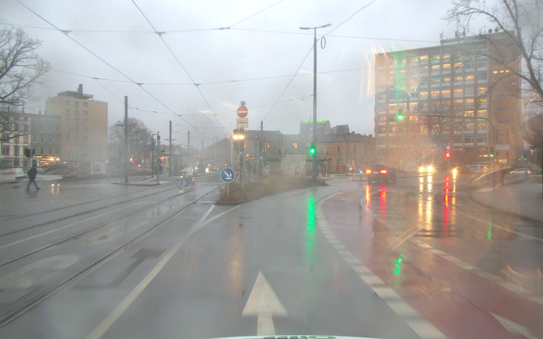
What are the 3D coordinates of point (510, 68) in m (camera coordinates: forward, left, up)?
(28.85, -14.83, 5.93)

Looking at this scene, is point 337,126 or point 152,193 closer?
point 152,193

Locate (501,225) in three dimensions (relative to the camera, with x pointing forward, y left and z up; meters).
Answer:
(13.64, -6.72, -1.68)

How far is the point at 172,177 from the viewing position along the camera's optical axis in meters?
18.5

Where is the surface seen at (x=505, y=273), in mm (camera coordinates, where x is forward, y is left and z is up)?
(7089, -3561, -1587)

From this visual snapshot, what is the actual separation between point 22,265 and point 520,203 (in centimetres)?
1930

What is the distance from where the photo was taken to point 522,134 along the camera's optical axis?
3265cm

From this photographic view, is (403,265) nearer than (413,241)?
Yes

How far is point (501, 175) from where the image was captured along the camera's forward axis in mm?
40345

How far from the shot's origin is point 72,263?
24.1 feet

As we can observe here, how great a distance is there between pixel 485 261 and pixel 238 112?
12.4 m

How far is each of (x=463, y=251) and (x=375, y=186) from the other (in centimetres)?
3678

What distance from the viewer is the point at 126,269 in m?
7.00

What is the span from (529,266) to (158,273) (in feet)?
20.0

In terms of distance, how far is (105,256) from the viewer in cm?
785

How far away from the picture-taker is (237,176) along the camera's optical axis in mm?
18796

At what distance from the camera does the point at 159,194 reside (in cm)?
1826

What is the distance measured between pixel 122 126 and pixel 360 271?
118 ft

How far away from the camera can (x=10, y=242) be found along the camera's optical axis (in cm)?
963

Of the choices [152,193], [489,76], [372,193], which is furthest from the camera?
[372,193]

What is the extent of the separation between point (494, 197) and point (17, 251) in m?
21.9

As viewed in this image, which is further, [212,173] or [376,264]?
[212,173]

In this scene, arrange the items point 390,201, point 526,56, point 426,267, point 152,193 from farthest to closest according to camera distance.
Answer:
point 390,201, point 526,56, point 152,193, point 426,267
